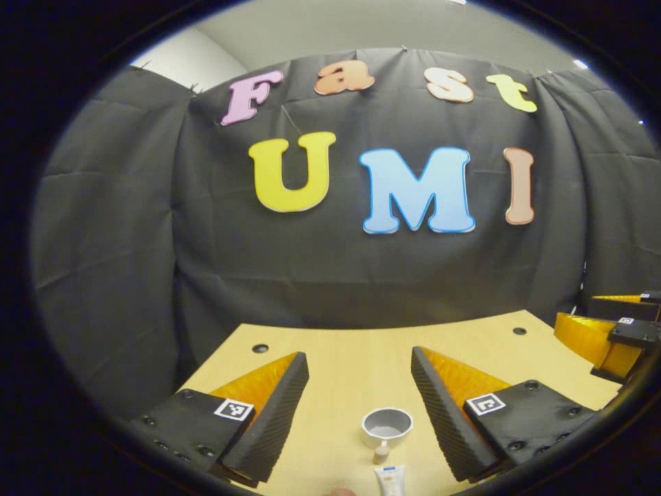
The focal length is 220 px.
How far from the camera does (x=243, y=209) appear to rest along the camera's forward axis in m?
0.79

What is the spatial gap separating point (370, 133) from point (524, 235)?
2.539ft

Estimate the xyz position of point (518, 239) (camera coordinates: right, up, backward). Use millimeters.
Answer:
(748, 43, -637)

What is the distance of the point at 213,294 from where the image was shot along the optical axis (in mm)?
844

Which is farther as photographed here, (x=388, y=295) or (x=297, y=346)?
(x=388, y=295)

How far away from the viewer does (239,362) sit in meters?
0.51

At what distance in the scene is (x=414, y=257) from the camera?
0.72 metres

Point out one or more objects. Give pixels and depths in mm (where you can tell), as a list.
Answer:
- small grey cup (387, 423)
- white toothpaste tube (390, 477)
- wooden desktop (357, 372): 483 mm

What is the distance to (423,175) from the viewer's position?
66.7 cm

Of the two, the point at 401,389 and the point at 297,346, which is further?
the point at 297,346

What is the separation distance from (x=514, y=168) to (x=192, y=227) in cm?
137.7

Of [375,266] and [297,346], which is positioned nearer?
[297,346]

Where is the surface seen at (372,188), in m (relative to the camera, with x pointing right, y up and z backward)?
(0.138, 0.228, -0.697)

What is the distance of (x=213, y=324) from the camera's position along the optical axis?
34.06 inches

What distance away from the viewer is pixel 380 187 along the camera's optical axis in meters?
0.69

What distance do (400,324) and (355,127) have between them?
33.88 inches

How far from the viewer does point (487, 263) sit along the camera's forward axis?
0.68 meters

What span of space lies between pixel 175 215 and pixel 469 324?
134.8 cm
